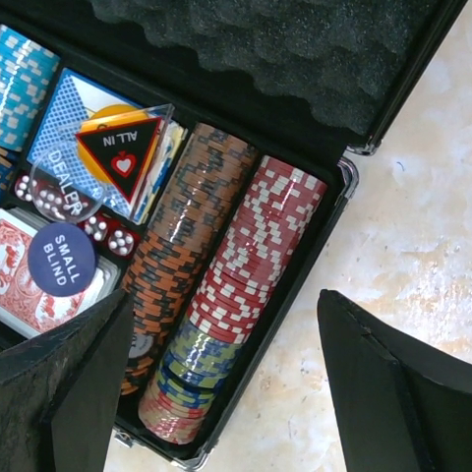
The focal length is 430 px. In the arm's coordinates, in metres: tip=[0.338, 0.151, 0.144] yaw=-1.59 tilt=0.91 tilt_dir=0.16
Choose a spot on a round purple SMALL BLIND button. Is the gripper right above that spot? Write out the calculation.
Round purple SMALL BLIND button: pixel (60, 251)
Going straight down, the gripper lands at: (264, 279)
Offset right in the image ~ -0.132 m
Offset up in the image ~ 0.014 m
Image right, in the arm's axes = (cos(yaw), sin(yaw)) = (cos(-1.59), sin(-1.59)) = (-0.019, -1.000)
Image up, in the arm's axes = (-sin(yaw), cos(yaw)) = (1.000, -0.019)
Move = offset right * image right + offset up * image up = -0.132 * (-0.019, -1.000) + 0.014 * (1.000, -0.019) = (0.017, 0.132) m
New position = tip + move = (0.338, 0.151) + (0.017, 0.132) = (0.355, 0.283) m
Length of the move = sqrt(0.017**2 + 0.132**2) = 0.133 m
Lined up (within 0.02 m)? 0.133 >= 0.02, so no
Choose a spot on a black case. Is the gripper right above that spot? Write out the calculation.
Black case: pixel (153, 74)
Going straight down, the gripper lands at: (264, 279)
Offset right in the image ~ -0.065 m
Offset up in the image ~ 0.118 m
Image right, in the arm's axes = (cos(yaw), sin(yaw)) = (cos(-1.59), sin(-1.59)) = (-0.019, -1.000)
Image up, in the arm's axes = (-sin(yaw), cos(yaw)) = (1.000, -0.019)
Move = offset right * image right + offset up * image up = -0.065 * (-0.019, -1.000) + 0.118 * (1.000, -0.019) = (0.119, 0.063) m
New position = tip + move = (0.338, 0.151) + (0.119, 0.063) = (0.457, 0.214) m
Length of the move = sqrt(0.119**2 + 0.063**2) = 0.135 m
Lined up (within 0.02 m)? 0.135 >= 0.02, so no
